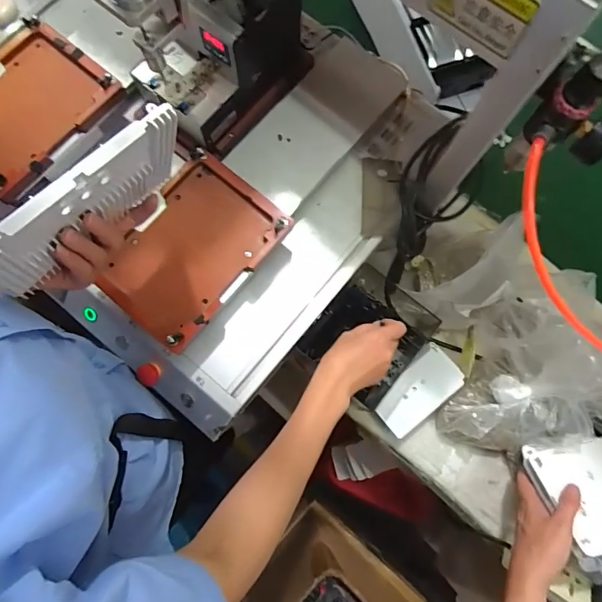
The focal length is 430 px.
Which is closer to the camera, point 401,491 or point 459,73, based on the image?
point 459,73

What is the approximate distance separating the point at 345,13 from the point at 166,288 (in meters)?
0.642

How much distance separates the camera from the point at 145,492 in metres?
0.484

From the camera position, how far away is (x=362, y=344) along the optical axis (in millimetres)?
518

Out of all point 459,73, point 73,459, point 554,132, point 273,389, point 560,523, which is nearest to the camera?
point 73,459

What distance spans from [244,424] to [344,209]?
97.0 cm

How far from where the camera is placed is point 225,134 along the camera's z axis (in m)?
0.592

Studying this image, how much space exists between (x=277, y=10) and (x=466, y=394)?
23.83 inches

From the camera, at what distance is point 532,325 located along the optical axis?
61.6 cm

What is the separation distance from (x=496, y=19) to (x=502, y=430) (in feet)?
1.806

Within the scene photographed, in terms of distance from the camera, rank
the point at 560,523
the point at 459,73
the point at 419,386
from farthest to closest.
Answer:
the point at 459,73, the point at 419,386, the point at 560,523

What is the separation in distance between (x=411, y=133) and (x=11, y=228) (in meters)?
0.534

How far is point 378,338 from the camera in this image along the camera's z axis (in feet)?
1.729

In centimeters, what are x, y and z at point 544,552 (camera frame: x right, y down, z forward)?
(29.1, 30.0, 50.8)

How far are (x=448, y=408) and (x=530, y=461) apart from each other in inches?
5.16

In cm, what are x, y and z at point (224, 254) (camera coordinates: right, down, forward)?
(-9.6, -5.8, 53.1)

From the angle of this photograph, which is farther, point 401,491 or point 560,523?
point 401,491

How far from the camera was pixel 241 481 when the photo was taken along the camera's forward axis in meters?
0.449

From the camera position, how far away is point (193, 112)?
54.4 cm

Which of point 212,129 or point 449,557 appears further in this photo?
point 449,557

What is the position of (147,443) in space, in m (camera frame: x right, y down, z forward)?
(-0.182, 0.168, 0.504)

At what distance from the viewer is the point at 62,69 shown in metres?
0.576

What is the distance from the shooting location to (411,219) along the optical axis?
560mm
